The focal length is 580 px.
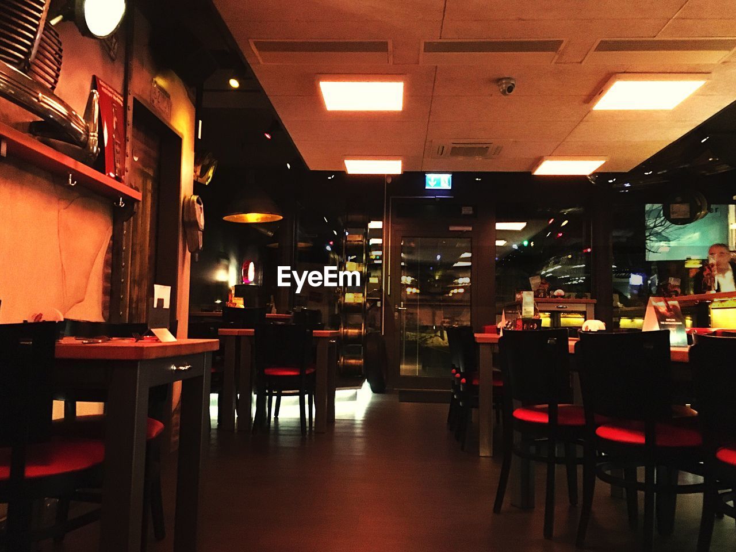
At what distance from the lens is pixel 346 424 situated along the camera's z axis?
5.60 meters

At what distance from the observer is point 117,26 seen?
9.61 ft

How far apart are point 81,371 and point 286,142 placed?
6.68 meters

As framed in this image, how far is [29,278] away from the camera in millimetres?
2750

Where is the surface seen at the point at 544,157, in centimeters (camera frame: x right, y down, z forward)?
(190, -127, 624)

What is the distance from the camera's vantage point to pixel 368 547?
2.53 m

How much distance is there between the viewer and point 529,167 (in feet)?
21.9

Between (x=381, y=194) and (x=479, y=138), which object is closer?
(x=479, y=138)

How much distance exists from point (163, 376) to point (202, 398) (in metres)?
0.43

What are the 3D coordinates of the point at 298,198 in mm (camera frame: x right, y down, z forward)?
(-1063, -1185, 8797)

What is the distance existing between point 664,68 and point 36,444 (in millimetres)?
4307

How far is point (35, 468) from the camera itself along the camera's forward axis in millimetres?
1627

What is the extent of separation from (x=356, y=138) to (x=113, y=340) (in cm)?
402

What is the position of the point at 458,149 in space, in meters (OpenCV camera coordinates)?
(0.94, -1.31, 5.98)

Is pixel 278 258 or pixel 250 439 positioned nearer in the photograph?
pixel 250 439

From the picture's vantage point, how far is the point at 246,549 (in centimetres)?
246

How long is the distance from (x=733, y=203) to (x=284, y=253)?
6392 millimetres

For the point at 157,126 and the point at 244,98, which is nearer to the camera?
the point at 157,126

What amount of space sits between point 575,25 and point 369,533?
3.07m

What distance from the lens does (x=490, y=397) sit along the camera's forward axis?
439cm

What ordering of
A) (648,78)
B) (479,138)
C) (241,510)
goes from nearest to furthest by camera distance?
(241,510) → (648,78) → (479,138)

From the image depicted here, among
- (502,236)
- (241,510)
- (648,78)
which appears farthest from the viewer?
(502,236)

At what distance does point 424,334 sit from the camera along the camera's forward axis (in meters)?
8.54
